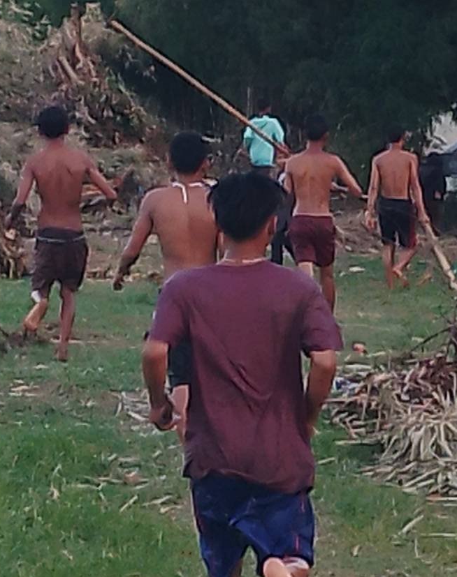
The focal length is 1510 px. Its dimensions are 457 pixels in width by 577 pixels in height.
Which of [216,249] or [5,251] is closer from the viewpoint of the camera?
[216,249]

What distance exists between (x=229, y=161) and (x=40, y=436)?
1819 centimetres

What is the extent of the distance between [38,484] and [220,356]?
133 inches

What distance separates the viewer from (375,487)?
313 inches

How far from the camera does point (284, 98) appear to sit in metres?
24.3

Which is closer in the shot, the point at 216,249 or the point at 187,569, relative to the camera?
the point at 187,569

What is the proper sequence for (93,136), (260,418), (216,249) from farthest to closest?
(93,136)
(216,249)
(260,418)

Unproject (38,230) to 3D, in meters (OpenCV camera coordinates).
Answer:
(-1.44, -0.44, 11.42)

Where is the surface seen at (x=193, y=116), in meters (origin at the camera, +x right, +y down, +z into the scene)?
(-0.67, -3.34, 29.19)

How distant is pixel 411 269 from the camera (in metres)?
19.6

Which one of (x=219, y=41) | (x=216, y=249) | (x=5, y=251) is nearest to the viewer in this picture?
(x=216, y=249)

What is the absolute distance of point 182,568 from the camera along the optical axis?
6.54 m

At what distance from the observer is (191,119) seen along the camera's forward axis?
2919 cm

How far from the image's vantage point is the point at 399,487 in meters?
7.98

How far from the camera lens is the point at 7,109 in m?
28.8

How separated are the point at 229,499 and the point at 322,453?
3.82m

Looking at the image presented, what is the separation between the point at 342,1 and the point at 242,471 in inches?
700

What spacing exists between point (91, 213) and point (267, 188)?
66.0ft

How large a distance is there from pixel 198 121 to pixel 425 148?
5.30m

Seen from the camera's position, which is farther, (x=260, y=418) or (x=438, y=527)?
(x=438, y=527)

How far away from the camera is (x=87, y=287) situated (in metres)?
18.0

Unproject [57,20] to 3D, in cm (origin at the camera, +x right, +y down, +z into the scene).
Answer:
(-305, -479, 2691)

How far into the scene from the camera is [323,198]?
41.8 feet
